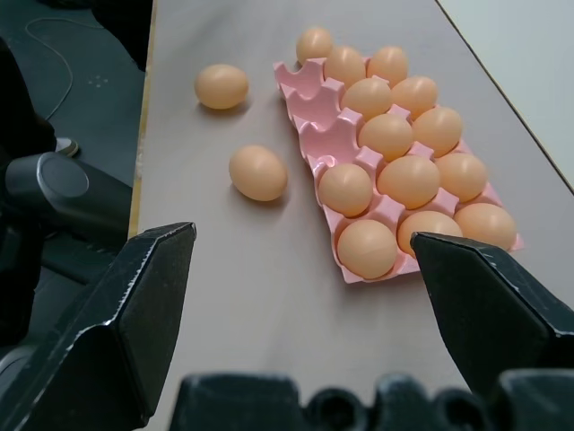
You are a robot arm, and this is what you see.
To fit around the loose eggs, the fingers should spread 0.043 meters.
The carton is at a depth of 0.324 meters.
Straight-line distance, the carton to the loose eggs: 0.106 meters.
